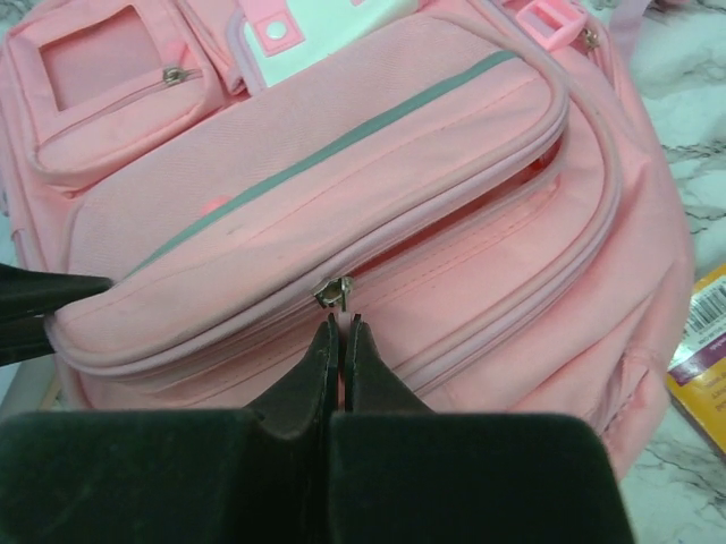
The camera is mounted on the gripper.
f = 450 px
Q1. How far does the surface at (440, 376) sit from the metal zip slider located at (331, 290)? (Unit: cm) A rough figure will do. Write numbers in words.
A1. Five centimetres.

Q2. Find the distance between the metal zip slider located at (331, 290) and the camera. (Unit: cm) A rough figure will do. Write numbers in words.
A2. Fifteen centimetres.

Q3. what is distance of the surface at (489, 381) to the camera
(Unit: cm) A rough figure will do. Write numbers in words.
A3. Sixteen centimetres.

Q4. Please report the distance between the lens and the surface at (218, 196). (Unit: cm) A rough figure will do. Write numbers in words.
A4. Eighteen centimetres.

